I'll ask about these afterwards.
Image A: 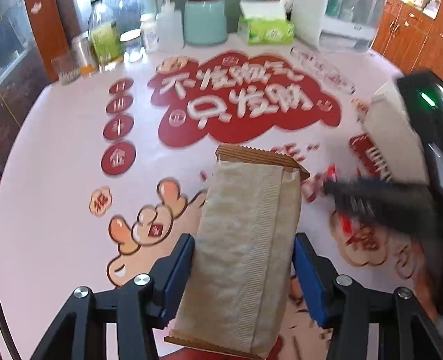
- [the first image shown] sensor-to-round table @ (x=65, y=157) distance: 11.1 in.
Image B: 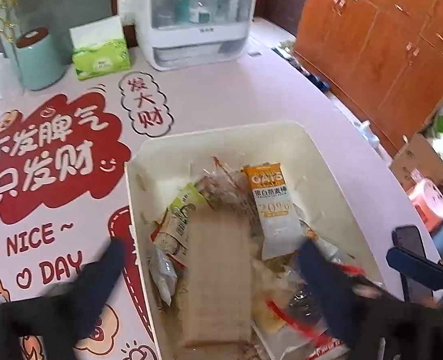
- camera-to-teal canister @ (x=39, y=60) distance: 15.4 in.
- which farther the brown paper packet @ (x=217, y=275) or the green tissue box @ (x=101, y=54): The green tissue box.
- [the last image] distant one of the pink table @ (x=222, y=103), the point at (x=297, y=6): The point at (x=297, y=6).
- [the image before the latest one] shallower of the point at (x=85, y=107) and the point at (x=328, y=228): The point at (x=328, y=228).
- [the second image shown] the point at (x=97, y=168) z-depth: 13.8 in.
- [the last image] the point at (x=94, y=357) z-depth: 8.1 in.
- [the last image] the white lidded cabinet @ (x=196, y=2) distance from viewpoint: 16.2 in.
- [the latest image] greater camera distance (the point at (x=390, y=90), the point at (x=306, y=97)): The point at (x=390, y=90).
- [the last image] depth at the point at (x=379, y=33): 47.7 in.
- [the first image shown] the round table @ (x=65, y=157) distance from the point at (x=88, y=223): 5.5 in.
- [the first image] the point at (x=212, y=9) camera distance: 15.3 in.
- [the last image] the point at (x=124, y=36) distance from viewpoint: 19.1 in.
